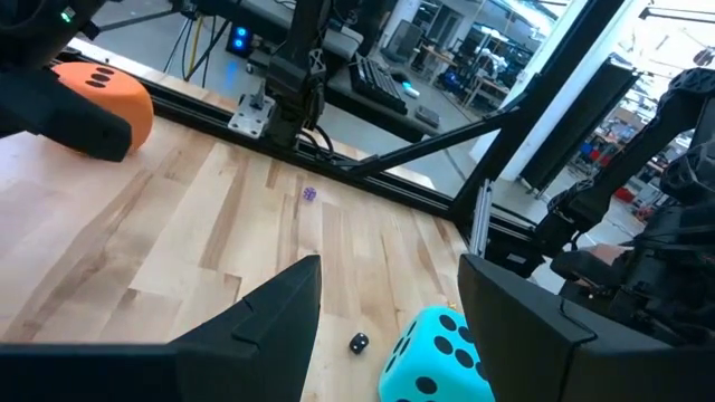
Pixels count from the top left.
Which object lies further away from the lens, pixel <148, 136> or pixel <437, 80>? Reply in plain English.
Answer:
In terms of distance to the camera, between pixel <148, 136> and pixel <437, 80> the larger belongs to pixel <437, 80>.
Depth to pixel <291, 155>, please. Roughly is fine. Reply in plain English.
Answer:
The estimated depth of pixel <291, 155> from the camera is 60 cm.
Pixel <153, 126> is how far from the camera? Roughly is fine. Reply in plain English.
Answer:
The z-distance from the camera to pixel <153, 126> is 51 cm.
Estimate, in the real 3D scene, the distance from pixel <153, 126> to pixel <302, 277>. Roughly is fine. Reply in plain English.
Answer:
Between pixel <153, 126> and pixel <302, 277>, the distance is 53 cm.
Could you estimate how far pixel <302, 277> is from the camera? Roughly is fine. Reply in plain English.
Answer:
The picture puts pixel <302, 277> at a depth of 9 cm.
